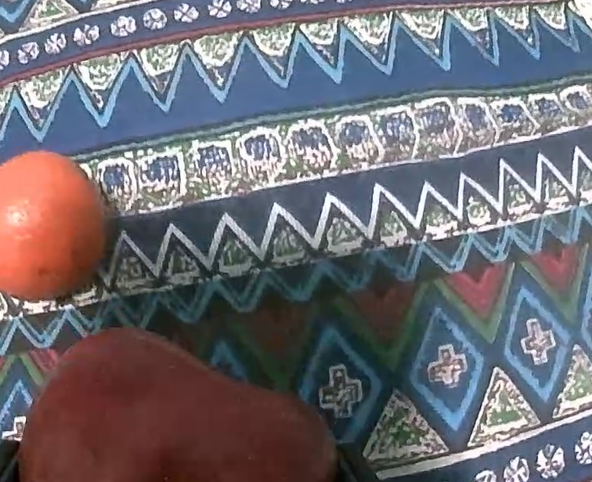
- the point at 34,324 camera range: 0.144 meters.
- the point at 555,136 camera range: 0.174 meters.
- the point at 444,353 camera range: 0.149 meters.
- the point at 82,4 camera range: 0.188 meters.
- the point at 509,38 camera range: 0.193 meters.
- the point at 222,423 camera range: 0.085 meters.
